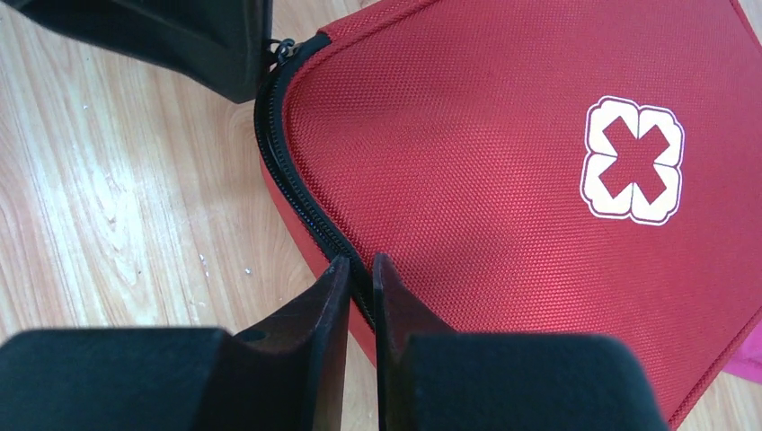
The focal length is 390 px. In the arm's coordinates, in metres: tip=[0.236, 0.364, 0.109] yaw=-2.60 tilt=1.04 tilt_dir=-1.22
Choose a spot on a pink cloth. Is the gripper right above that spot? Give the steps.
Pink cloth: at (744, 365)
Spot straight below the gripper: (362, 263)
Offset right in the picture ≈ 0.344 m
Offset up in the picture ≈ -0.081 m
Picture right, in the arm's axes = (cos(yaw), sin(yaw)) = (cos(-2.60), sin(-2.60)) = (-0.857, -0.516)
Picture up, in the arm's axes = (-sin(yaw), cos(yaw)) = (0.516, -0.857)
Move = offset right × picture right + offset up × picture up = 0.344 × (-0.857, -0.516) + (-0.081) × (0.516, -0.857) = (-0.337, -0.108) m
Target = tip + move = (0.236, 0.364) + (-0.337, -0.108) = (-0.101, 0.256) m
Length of the move = √((-0.337)² + (-0.108)²) = 0.354 m
Lined up (within 0.02 m)? 0.354 ≥ 0.02, so no
